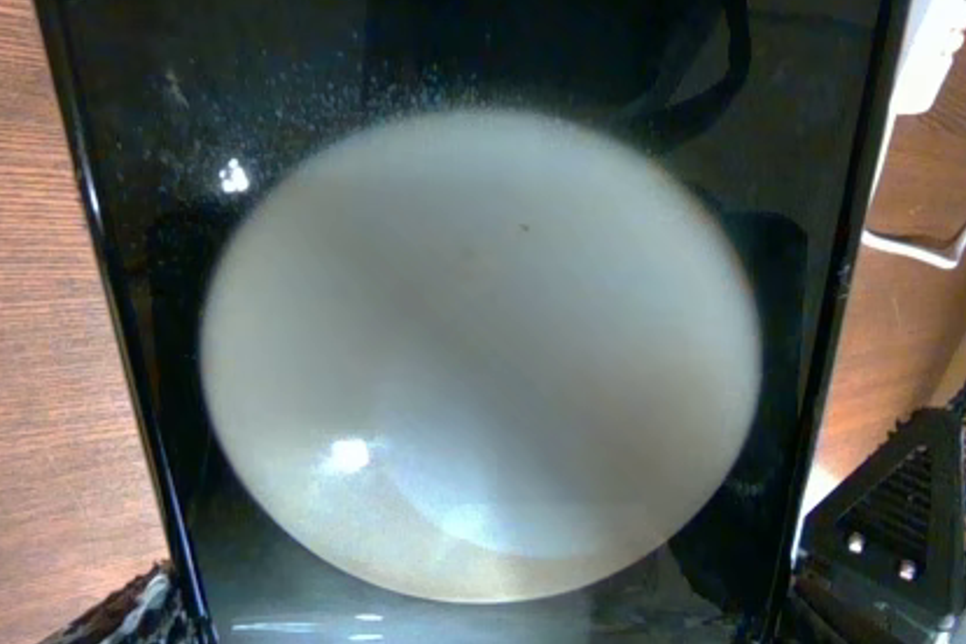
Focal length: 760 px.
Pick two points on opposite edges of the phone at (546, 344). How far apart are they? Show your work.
Real size ≈ 7.5 cm
Opposite edges: (120, 344), (834, 344)
Size in pixels = 834 − 120 = 714 px
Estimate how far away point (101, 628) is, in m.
0.074
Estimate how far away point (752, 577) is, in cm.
9.2
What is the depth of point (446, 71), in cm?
7.0
